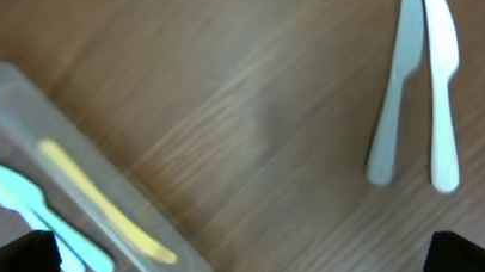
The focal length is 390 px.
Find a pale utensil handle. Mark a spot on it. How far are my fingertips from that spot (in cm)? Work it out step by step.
Where the fingertips would meet: pixel (234, 252), depth ≈ 9.5 cm
Pale utensil handle: pixel (380, 165), depth ≈ 34.2 cm
Forward = object depth - fingertip depth = 34.2 - 9.5 = 24.7 cm
Right of the fingertips ≈ 12.9 cm
Down from the fingertips ≈ 1.3 cm
Total distance = √(forward² + right² + down²) = √(24.7² + 12.9² + 1.3²) = 27.9 cm
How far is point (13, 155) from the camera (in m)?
0.398
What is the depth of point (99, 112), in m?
0.380
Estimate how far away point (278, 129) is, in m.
0.354
